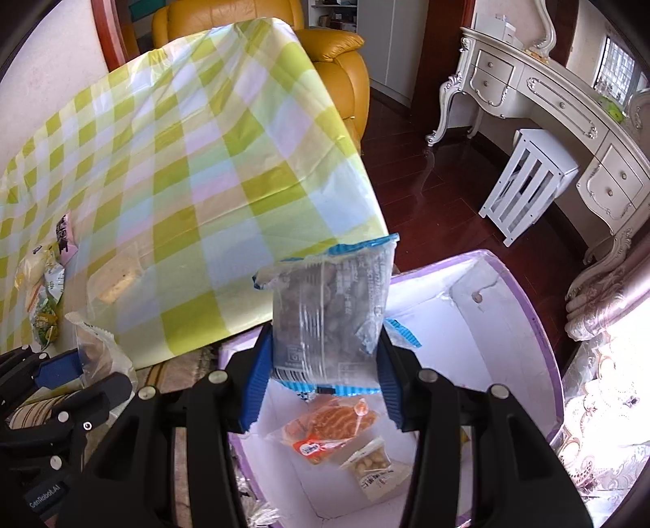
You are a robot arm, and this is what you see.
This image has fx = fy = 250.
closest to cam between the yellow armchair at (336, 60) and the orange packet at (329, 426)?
The orange packet.
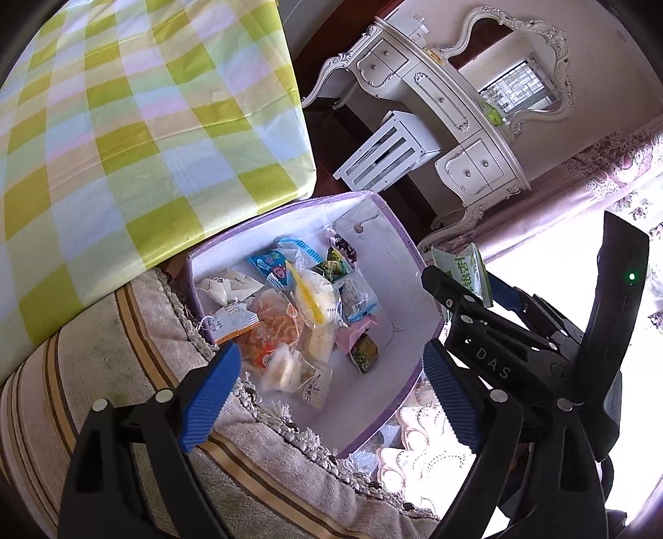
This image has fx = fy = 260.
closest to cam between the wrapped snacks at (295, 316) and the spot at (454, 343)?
The spot at (454, 343).
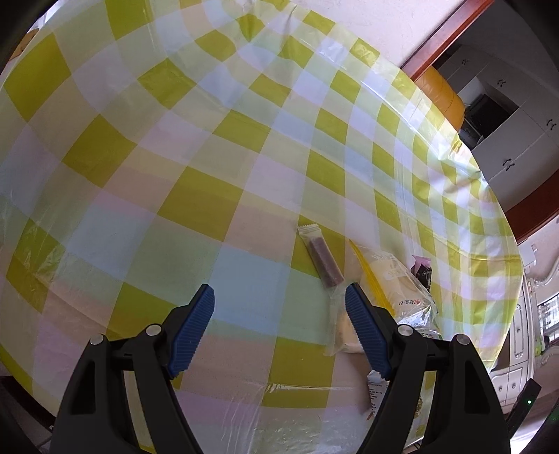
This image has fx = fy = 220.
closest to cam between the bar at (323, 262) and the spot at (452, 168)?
The bar at (323, 262).
